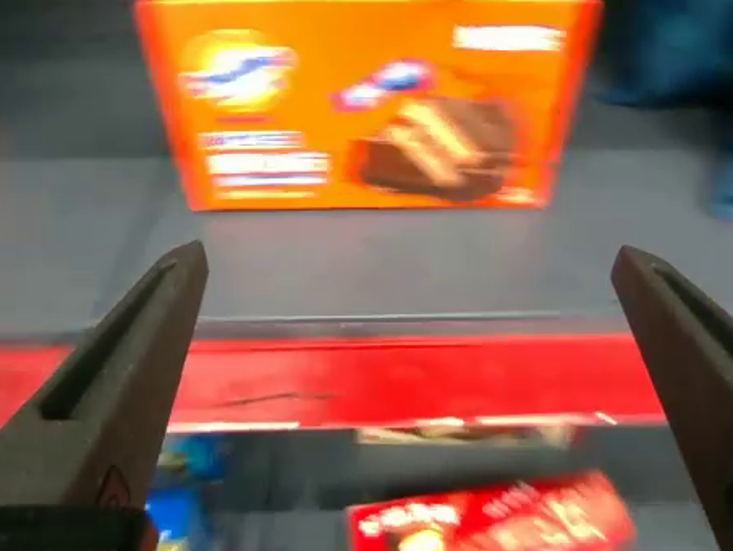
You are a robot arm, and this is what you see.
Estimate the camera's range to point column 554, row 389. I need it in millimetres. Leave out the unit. 219
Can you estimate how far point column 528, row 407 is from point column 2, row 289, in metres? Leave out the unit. 0.230
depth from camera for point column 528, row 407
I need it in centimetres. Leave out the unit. 22.3
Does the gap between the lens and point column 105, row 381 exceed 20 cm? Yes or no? no
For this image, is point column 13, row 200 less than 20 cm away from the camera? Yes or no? no
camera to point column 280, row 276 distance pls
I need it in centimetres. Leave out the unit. 23.0
